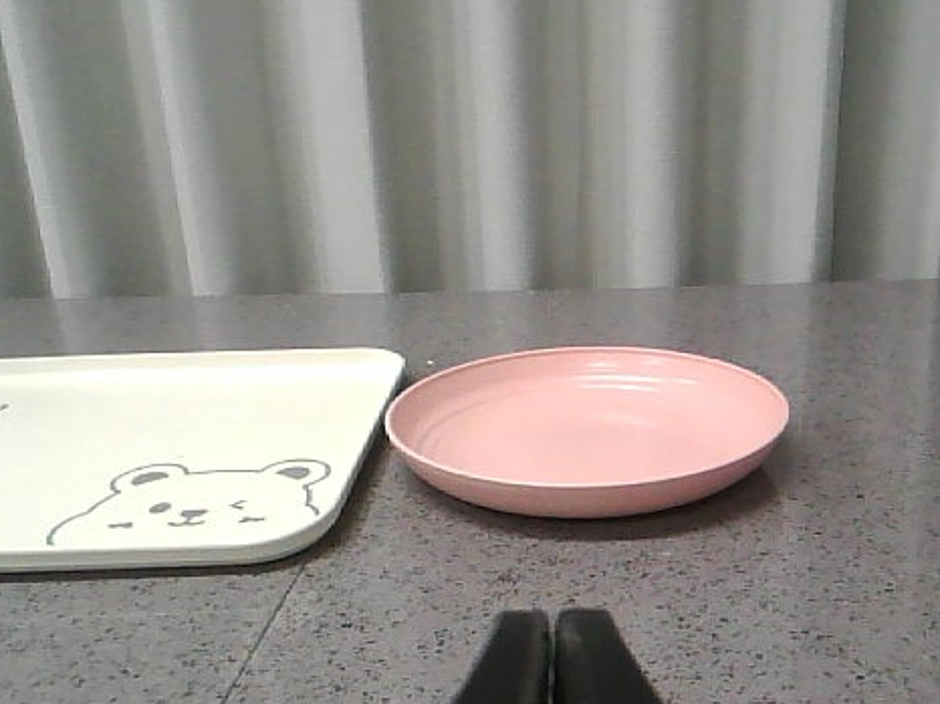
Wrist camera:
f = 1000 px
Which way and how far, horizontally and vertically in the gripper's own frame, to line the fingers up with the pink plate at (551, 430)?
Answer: 0.2 centimeters right, 11.2 centimeters down
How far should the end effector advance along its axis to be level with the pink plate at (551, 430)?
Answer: Around 37.8 centimeters
